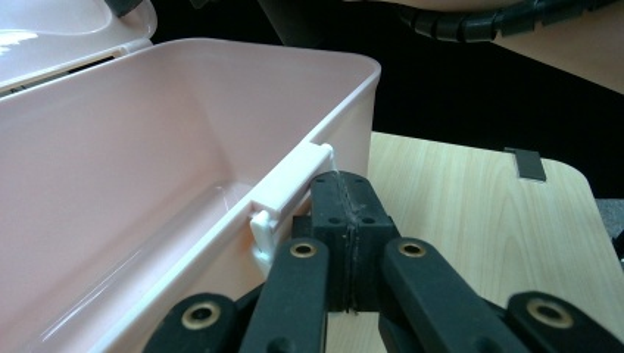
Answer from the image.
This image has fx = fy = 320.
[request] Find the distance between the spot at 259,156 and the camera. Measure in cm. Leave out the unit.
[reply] 26.5
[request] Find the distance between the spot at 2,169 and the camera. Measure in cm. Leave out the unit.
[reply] 15.8
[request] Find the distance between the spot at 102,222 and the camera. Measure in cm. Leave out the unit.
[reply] 20.9
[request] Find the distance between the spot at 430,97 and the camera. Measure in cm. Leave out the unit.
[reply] 78.7
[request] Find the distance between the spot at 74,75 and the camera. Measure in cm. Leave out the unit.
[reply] 17.6
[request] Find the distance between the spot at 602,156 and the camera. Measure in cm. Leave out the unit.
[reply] 75.3
